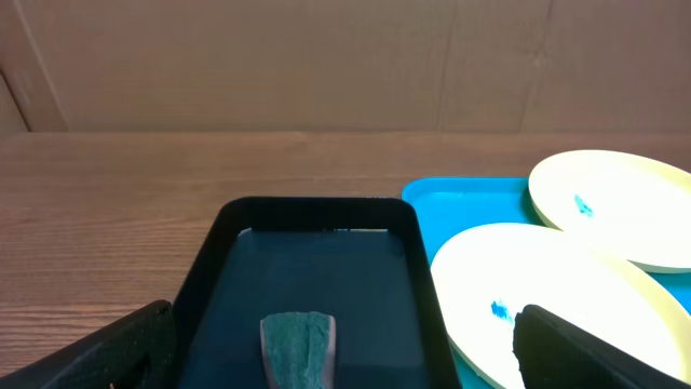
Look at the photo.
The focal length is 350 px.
What forward distance along the approach axis separates the fingertips from the sponge located at (296, 333)?
It's 0.101 metres.
left/right + up/down from the gripper axis to the sponge located at (296, 333)
The offset is 0.034 metres left and 0.116 metres down.
